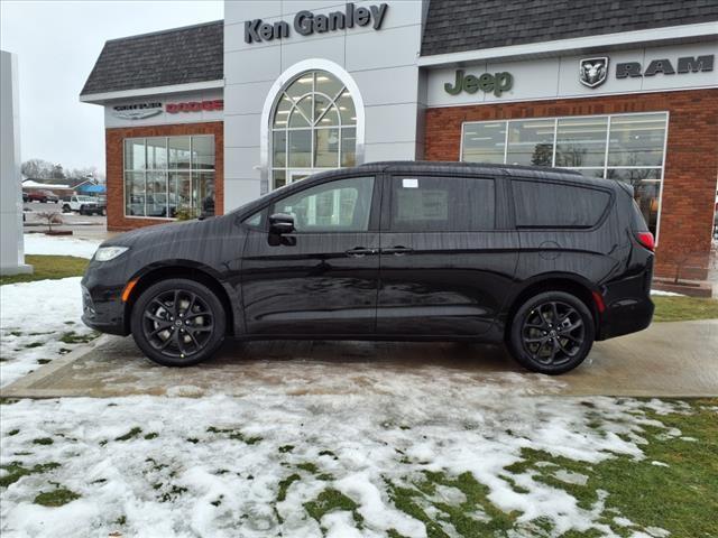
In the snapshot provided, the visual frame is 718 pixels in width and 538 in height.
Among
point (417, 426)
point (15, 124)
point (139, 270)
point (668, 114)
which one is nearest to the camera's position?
point (417, 426)

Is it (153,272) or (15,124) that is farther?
(15,124)

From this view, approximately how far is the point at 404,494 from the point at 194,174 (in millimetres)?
20128

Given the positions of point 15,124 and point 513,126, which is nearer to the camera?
point 15,124

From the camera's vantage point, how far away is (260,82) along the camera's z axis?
17.5 m

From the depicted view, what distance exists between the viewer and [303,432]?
365 cm

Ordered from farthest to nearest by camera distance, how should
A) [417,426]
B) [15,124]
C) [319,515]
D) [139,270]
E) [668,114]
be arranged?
[668,114] → [15,124] → [139,270] → [417,426] → [319,515]

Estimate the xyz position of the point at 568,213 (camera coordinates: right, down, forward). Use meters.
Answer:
(1.87, -0.50, 5.12)

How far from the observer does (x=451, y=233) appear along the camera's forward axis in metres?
4.99

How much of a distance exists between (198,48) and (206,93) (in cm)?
153

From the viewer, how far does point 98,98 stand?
21828 mm

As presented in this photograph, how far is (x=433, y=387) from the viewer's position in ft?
15.2

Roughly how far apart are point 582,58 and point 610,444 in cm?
1201

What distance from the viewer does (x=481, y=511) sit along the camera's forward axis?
2.75 metres

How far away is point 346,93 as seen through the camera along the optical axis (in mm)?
16328

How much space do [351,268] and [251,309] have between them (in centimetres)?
93

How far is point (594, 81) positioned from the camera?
1333 centimetres

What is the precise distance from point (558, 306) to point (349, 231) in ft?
6.49

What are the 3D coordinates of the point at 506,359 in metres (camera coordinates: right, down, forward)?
(1.46, 0.89, 5.64)

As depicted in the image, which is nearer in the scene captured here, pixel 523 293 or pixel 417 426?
pixel 417 426

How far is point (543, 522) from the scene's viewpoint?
2.67 m

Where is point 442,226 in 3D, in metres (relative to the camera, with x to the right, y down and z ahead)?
(0.73, -0.37, 5.01)

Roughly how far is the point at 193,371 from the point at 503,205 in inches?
121
